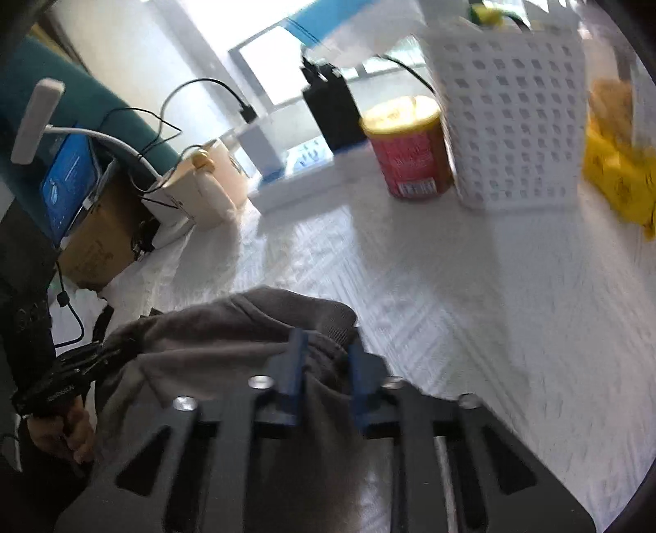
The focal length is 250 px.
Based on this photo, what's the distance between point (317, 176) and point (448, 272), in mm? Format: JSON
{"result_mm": 144}
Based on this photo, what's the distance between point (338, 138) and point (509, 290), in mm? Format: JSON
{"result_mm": 177}
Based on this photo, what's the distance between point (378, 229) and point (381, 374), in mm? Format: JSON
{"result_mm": 112}
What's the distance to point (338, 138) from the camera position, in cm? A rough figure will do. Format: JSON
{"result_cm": 20}
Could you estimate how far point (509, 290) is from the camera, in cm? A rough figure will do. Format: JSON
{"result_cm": 11}
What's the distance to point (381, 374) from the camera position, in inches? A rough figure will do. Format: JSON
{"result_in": 3}
